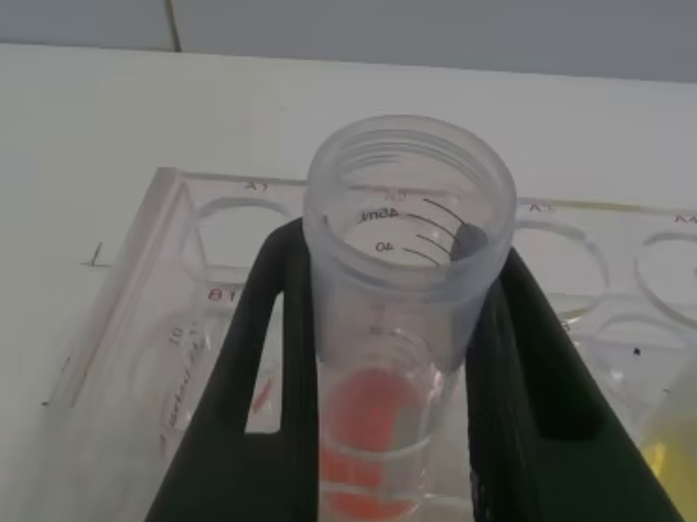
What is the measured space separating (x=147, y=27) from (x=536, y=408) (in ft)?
1.019

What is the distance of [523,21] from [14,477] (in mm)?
291

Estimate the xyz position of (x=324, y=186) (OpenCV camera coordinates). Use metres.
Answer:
(-0.004, -0.013, 0.109)

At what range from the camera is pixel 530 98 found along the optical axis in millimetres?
313

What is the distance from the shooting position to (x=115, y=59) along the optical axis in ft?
1.093

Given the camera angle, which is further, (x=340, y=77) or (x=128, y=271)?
(x=340, y=77)

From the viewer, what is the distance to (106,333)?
21.8 cm

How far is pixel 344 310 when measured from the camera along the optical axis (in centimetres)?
10.3

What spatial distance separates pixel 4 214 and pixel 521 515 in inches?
10.05

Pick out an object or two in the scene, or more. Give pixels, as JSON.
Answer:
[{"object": "clear tube rack", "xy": [162, 333]}]

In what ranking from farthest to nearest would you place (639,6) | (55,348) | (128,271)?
1. (639,6)
2. (128,271)
3. (55,348)

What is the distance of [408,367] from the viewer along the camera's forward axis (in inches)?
4.27

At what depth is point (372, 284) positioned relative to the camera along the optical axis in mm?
96

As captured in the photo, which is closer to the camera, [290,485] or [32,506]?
[290,485]

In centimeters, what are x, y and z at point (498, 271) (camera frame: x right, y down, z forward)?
(2.5, 0.2, 10.1)

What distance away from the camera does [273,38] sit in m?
0.322

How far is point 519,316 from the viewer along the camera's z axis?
9.7cm

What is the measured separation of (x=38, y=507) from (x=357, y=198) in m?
0.138
